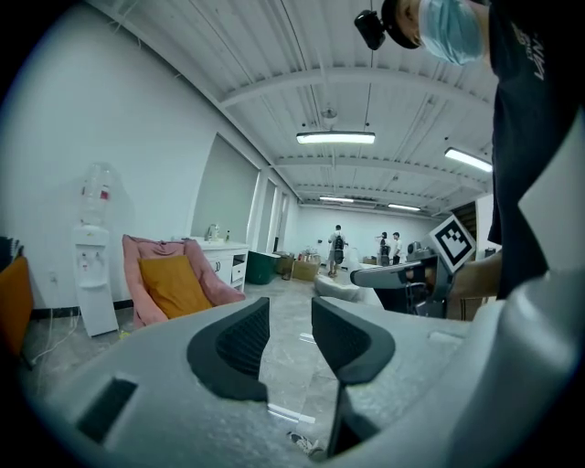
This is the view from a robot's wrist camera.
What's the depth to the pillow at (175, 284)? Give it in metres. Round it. Estimated at 0.69 metres.
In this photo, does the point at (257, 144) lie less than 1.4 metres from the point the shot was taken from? No
